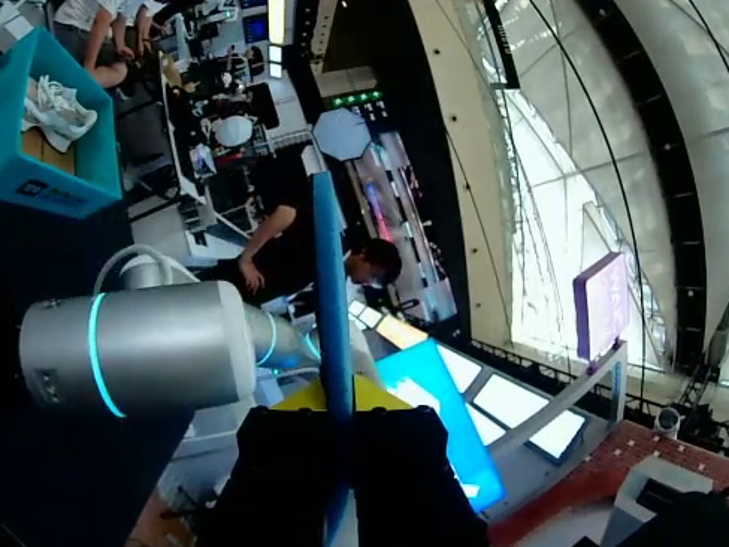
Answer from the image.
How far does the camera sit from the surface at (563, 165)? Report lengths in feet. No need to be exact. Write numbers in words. Fourteen feet.
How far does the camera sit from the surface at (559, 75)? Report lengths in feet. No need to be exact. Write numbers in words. Eleven feet.
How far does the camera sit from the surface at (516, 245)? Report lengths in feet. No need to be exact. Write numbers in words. Seventeen feet.
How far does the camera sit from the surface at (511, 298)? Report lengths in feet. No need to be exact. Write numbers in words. Nineteen feet.
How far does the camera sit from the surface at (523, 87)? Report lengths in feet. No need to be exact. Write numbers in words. Fourteen feet.
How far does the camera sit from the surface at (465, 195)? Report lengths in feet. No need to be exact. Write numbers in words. Eighteen feet.
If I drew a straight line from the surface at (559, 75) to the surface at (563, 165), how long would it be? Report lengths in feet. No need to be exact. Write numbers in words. Five feet.
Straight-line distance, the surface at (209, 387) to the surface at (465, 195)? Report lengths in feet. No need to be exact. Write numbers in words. Nineteen feet.
